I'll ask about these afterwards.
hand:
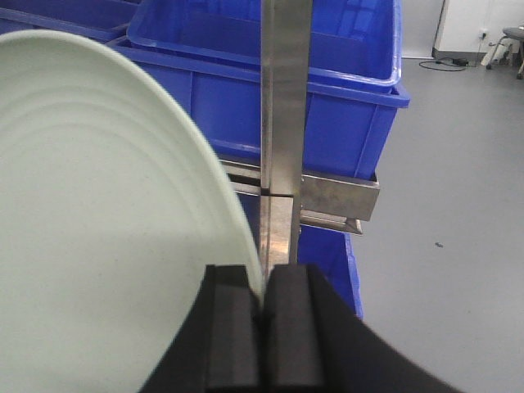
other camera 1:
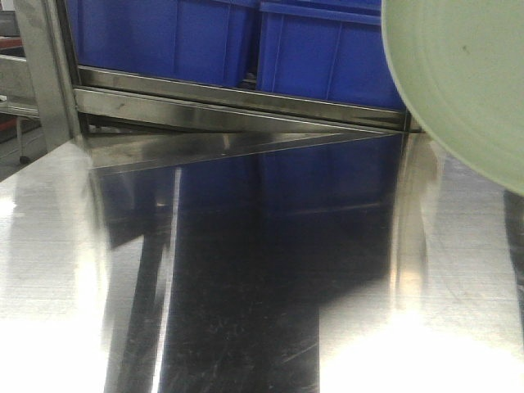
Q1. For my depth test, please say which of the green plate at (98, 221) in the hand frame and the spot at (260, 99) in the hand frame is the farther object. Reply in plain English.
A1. Measured from the camera, the farther of the green plate at (98, 221) in the hand frame and the spot at (260, 99) in the hand frame is the spot at (260, 99) in the hand frame.

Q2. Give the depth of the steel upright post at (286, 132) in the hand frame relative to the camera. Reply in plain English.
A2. The steel upright post at (286, 132) in the hand frame is at a depth of 56.7 centimeters.

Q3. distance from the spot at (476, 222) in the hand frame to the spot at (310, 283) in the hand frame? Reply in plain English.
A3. From the spot at (476, 222) in the hand frame to the spot at (310, 283) in the hand frame it is 187.8 centimeters.

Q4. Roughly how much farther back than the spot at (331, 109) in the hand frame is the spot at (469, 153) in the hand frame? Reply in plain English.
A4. The range offset of the spot at (469, 153) in the hand frame beyond the spot at (331, 109) in the hand frame is 167.3 centimeters.

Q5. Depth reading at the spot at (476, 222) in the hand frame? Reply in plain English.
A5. The photo places the spot at (476, 222) in the hand frame at a depth of 174.4 centimeters.

